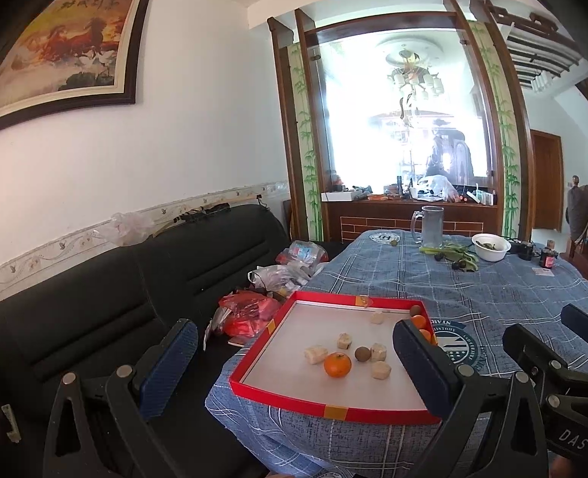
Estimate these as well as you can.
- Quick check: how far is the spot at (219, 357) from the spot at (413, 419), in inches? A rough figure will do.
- about 30 inches
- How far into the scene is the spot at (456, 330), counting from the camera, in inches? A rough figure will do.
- about 13 inches
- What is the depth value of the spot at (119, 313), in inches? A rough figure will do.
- about 26 inches
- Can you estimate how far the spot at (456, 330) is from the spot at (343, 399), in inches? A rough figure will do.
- about 10 inches
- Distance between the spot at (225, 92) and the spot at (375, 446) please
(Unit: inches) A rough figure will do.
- about 72 inches
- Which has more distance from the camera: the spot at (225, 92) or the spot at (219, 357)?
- the spot at (225, 92)
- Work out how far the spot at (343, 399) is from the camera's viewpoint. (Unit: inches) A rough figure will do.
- about 9 inches
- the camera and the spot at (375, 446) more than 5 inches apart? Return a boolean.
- true
